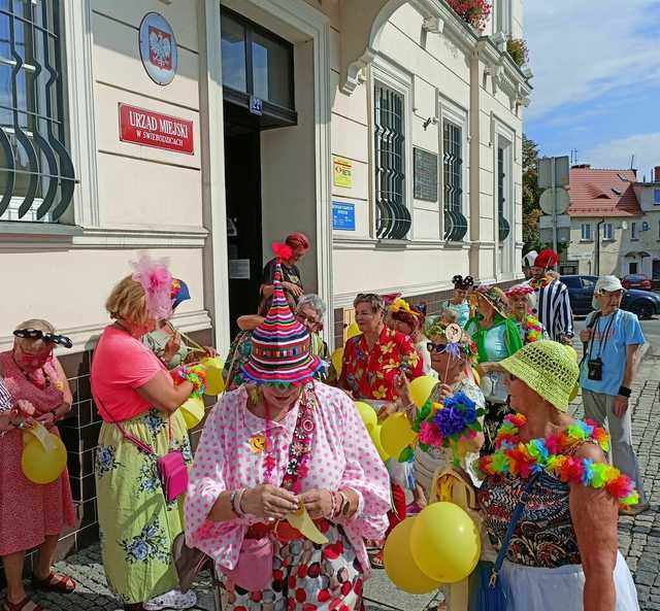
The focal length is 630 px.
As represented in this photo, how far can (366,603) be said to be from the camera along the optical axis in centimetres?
360

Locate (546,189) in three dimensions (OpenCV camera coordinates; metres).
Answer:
(3.16, -1.71, 9.23)

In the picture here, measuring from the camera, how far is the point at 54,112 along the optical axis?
4172 mm

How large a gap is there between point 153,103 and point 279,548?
3793 mm

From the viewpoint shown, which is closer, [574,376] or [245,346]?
[574,376]

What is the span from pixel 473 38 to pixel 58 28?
29.7ft

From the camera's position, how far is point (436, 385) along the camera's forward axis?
357 centimetres

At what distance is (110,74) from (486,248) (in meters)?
9.72

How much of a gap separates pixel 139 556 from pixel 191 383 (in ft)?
3.10

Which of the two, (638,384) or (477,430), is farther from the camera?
(638,384)

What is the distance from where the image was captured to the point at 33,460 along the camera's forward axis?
330 centimetres

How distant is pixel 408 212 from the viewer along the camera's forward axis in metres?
9.32

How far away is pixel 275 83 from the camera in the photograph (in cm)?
689

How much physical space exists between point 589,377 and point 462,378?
6.80ft

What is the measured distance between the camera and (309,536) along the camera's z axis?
199 cm

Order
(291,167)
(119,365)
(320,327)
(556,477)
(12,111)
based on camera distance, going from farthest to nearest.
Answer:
(291,167) → (320,327) → (12,111) → (119,365) → (556,477)

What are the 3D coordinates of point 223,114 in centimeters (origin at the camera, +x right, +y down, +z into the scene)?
(-101, -181, 598)

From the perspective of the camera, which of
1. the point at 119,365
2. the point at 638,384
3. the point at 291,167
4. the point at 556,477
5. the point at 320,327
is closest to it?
the point at 556,477

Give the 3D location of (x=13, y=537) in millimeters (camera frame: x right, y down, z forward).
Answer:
(-1673, 1228, 3338)

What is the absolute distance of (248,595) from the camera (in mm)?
2172

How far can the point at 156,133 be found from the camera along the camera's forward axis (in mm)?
4883

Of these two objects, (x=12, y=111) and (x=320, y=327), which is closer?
(x=12, y=111)

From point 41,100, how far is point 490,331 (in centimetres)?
372
